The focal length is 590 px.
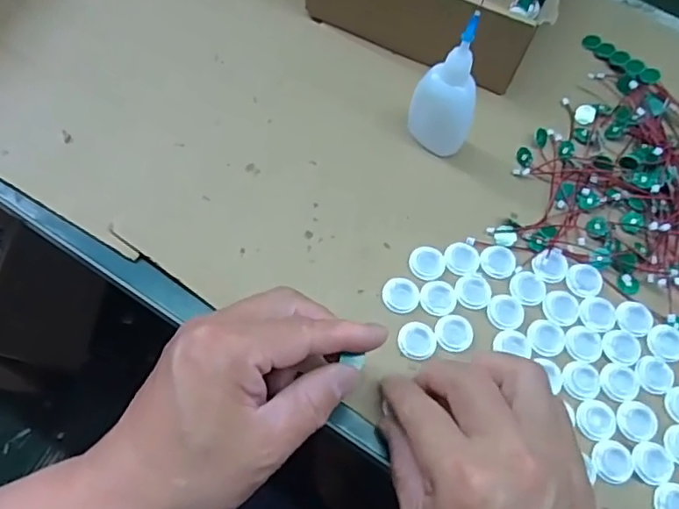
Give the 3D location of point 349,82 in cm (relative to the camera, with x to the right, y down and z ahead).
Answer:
(0.8, -12.8, 43.9)

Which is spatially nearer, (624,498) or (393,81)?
(624,498)

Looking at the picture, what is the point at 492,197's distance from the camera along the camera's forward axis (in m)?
0.404

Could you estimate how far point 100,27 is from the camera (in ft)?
1.471

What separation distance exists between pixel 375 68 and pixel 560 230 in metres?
0.182

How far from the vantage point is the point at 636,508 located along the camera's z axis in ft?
1.054

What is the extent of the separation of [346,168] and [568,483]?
23.9cm

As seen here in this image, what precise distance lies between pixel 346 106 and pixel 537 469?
27.9cm

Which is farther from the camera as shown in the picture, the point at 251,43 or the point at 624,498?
the point at 251,43

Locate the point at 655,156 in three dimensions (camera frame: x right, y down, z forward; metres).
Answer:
(0.222, -0.069, 0.412)

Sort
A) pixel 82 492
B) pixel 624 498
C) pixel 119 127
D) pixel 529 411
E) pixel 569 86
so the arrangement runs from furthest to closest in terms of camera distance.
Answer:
pixel 569 86, pixel 119 127, pixel 624 498, pixel 529 411, pixel 82 492

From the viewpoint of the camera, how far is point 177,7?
1.509 feet

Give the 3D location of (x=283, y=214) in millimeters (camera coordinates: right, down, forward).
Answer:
(-37, -26, 387)

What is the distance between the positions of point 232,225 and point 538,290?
201 millimetres

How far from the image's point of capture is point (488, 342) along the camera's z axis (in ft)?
1.173

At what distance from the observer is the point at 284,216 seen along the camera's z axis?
387 mm

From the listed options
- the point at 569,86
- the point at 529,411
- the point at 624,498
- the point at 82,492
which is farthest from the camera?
the point at 569,86

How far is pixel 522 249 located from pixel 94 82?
322 mm

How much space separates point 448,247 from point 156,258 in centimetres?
18.6

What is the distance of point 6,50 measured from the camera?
0.431 m

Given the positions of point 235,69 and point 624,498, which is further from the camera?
point 235,69

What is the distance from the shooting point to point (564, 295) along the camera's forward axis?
0.372m

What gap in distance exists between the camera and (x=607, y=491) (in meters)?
0.325
